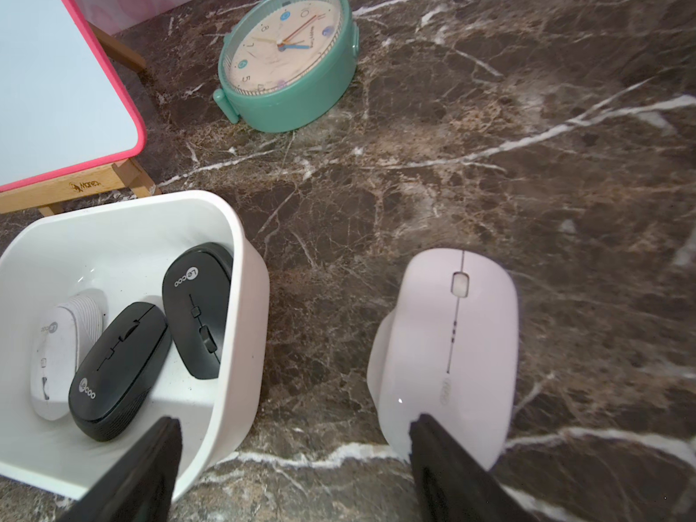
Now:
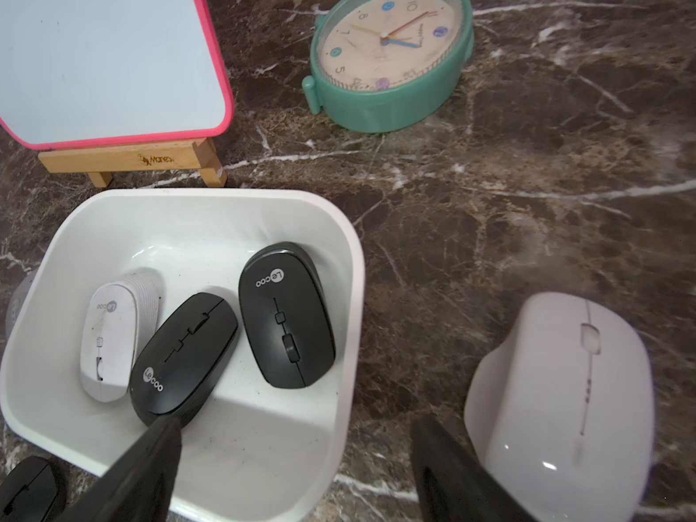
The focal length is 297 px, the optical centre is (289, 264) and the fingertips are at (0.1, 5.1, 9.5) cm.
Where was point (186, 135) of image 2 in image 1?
[109, 159]
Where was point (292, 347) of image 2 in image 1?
[209, 337]
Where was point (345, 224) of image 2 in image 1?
[228, 212]
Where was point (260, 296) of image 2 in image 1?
[179, 294]
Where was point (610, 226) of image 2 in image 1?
[488, 180]
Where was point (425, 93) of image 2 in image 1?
[317, 87]
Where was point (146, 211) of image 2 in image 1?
[76, 233]
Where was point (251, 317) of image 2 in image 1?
[173, 316]
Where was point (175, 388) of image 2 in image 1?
[109, 394]
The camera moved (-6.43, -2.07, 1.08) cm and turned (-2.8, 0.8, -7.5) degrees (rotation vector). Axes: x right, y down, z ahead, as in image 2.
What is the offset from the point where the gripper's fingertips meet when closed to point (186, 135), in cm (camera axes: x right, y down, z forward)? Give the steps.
Match in image 1: (109, 159)
Lens distortion: small
Without the rotation = (109, 159) rotated by (2.8, -0.8, 7.5) degrees = (116, 118)
Shift in x = 116 − 186 = -70 px
Pixels from centre = 116 − 289 = -173 px
Depth = (focal length × move right − pixels from centre × move ahead) / shift = (297 × (-6.43) − (-173) × 1.08) / (-70) = (-1909.71 − (-186.84)) / (-70) = -1722.87 / (-70) = 24.6 cm
Right of the camera ≈ -8.6 cm
Down from the camera ≈ -10.0 cm
Offset = (right, down, depth) − fingertips = (-8.6, -10.0, 24.6) − (0.1, 5.1, 9.5) = (-8.7, -15.1, 15.1) cm
Between the fingers? no
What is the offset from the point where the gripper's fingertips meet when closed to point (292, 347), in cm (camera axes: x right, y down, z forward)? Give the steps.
Match in image 1: (209, 337)
Lens distortion: small
Without the rotation = (209, 337) rotated by (2.8, -0.8, 7.5) degrees = (197, 311)
Shift in x = 197 − 292 = -95 px
Pixels from centre = 197 − 289 = -92 px
Depth = (focal length × move right − pixels from centre × move ahead) / shift = (297 × (-6.43) − (-92) × 1.08) / (-95) = (-1909.71 − (-99.36)) / (-95) = -1810.35 / (-95) = 19.1 cm
Right of the camera ≈ 0.2 cm
Down from the camera ≈ 4.9 cm
Offset = (right, down, depth) − fingertips = (0.2, 4.9, 19.1) − (0.1, 5.1, 9.5) = (0.1, -0.2, 9.6) cm
Between the fingers? no
